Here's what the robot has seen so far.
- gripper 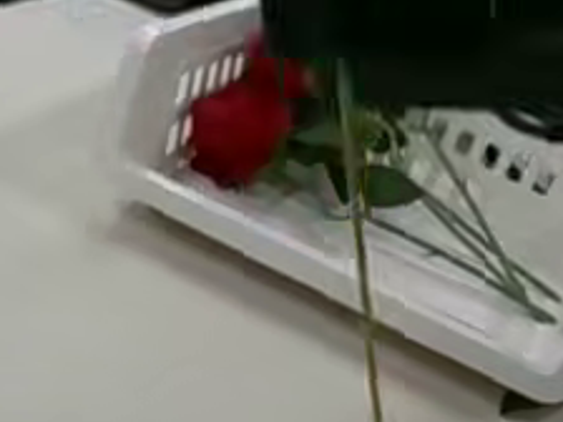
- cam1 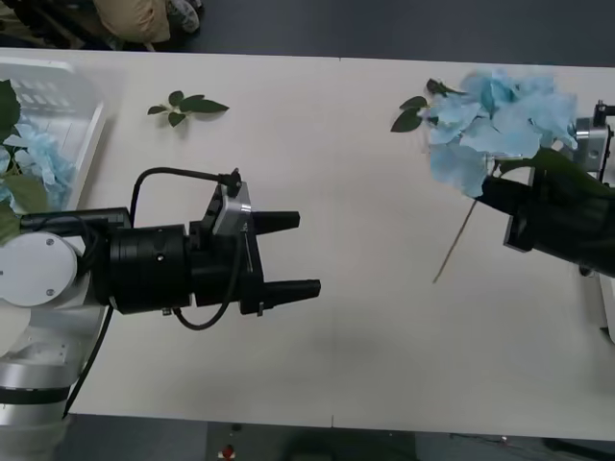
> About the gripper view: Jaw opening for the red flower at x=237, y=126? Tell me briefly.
The width of the red flower at x=237, y=126 is 3.2 inches.
